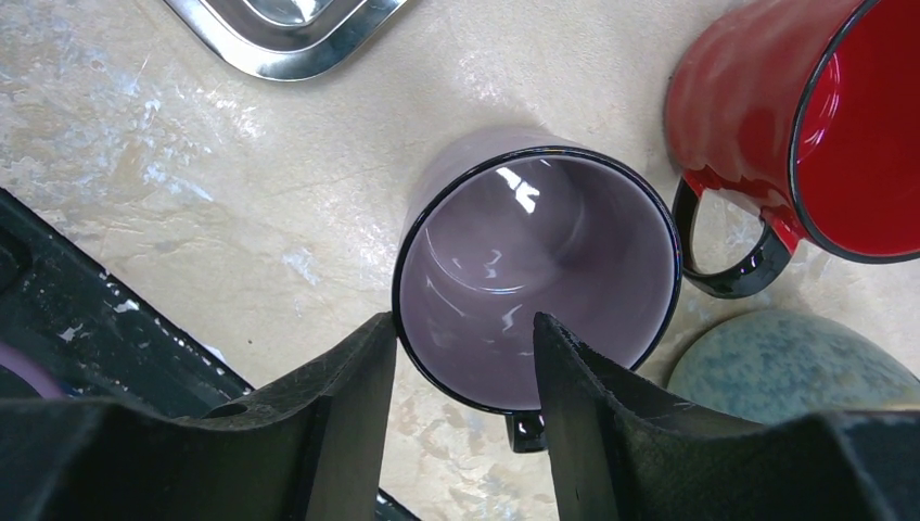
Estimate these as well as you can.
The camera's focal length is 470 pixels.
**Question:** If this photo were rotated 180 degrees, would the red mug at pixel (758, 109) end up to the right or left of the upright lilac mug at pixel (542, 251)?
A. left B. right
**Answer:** A

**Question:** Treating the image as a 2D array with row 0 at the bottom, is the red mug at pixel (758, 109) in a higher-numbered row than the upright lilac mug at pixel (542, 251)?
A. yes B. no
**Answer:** A

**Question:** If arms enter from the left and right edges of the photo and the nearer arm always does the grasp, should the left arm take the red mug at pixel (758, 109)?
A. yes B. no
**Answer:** B

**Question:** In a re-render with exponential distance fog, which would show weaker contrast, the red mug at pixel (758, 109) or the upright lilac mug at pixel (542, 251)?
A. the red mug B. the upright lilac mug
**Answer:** B

